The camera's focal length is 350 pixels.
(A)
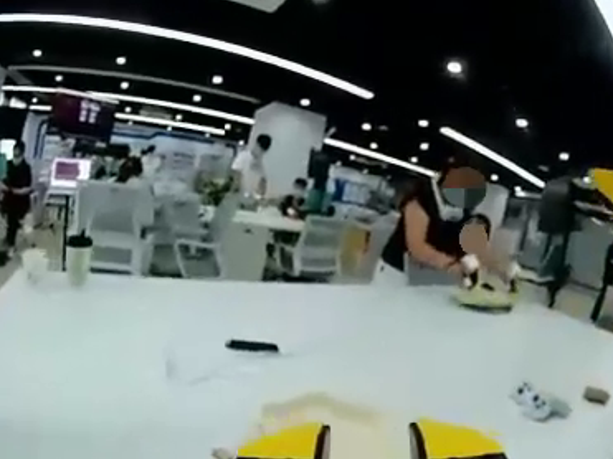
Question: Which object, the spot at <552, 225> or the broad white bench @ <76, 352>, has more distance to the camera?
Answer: the spot at <552, 225>

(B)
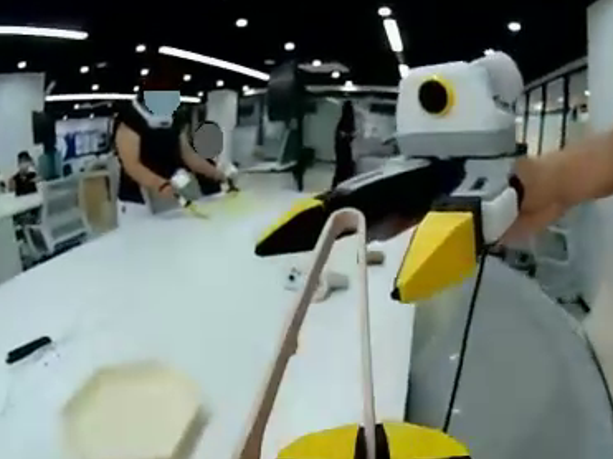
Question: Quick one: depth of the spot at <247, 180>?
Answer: 95.6 inches

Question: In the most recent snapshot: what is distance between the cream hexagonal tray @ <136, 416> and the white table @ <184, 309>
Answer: 12.4 inches

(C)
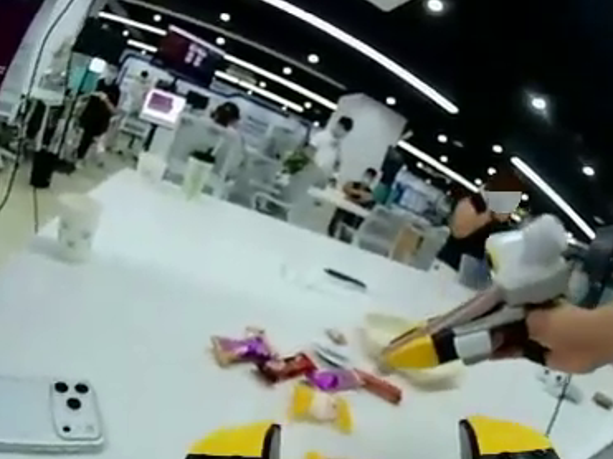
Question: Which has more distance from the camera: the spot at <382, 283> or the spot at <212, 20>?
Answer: the spot at <212, 20>

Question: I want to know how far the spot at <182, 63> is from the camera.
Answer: 99.9 inches

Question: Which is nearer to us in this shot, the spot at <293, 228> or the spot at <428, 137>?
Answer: the spot at <293, 228>

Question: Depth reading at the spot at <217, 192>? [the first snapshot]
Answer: 120.3 inches

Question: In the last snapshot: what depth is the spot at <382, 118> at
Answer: 205.4 inches

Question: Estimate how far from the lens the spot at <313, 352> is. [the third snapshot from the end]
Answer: 30.0 inches

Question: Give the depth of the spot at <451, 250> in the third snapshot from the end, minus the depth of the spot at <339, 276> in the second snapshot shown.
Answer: 33.1 inches

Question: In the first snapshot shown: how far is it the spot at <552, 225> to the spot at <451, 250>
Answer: 33.3 inches

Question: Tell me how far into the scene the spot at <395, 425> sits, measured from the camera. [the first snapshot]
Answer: 20.2 inches

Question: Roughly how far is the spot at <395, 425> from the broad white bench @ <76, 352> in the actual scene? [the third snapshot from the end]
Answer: 24.0 inches

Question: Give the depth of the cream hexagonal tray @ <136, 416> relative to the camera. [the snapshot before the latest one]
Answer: 15.2 inches

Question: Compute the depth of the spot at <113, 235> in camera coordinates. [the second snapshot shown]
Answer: 48.5 inches

